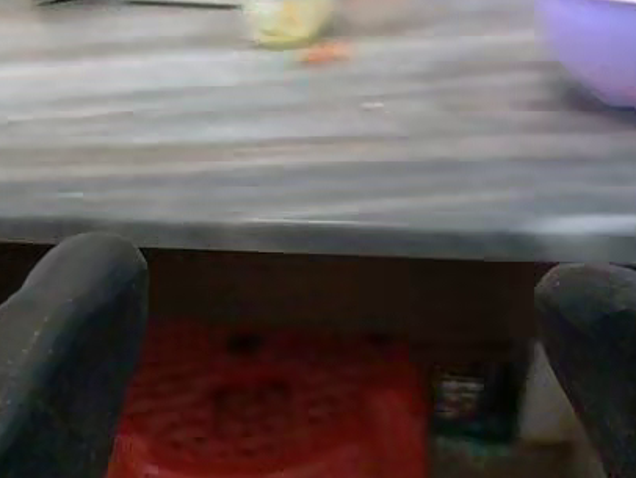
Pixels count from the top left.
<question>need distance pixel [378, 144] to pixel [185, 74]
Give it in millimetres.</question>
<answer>Approx. 174 mm.</answer>
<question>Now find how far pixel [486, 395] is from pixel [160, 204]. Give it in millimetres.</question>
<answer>Approx. 797 mm.</answer>
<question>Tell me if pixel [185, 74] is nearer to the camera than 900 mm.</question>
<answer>Yes.</answer>
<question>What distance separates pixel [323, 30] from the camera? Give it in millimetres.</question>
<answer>Approx. 464 mm.</answer>
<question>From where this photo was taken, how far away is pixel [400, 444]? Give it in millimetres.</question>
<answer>Approx. 521 mm.</answer>
